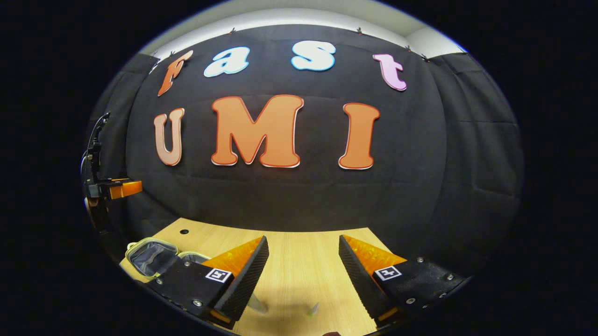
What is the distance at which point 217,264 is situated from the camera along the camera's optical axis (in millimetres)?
83

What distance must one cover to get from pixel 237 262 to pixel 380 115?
665mm

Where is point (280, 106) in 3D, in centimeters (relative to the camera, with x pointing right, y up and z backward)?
(-7.1, 27.1, -48.5)

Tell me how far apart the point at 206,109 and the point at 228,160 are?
0.857ft

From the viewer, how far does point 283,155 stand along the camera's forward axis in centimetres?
55.0

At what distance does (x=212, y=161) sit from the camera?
0.545 metres

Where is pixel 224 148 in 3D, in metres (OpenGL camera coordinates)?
(-0.293, 0.111, -0.527)

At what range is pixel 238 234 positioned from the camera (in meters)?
0.638

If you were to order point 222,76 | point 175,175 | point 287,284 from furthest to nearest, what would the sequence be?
1. point 175,175
2. point 222,76
3. point 287,284

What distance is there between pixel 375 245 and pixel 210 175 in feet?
2.698

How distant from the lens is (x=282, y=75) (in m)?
0.454

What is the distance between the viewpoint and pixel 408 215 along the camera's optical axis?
0.665 m

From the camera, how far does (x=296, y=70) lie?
17.74 inches

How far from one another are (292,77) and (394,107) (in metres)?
0.449

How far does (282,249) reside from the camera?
1.813ft

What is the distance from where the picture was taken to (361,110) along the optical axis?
1.650ft

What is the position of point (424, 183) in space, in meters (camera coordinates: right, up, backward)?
(0.626, -0.057, -0.562)

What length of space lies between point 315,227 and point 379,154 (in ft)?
1.569

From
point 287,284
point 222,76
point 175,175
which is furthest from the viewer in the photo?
point 175,175

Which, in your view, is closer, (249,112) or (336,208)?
(249,112)

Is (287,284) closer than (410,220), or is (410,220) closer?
(287,284)

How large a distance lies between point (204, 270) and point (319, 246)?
2.006 feet

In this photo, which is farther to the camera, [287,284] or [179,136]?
[179,136]
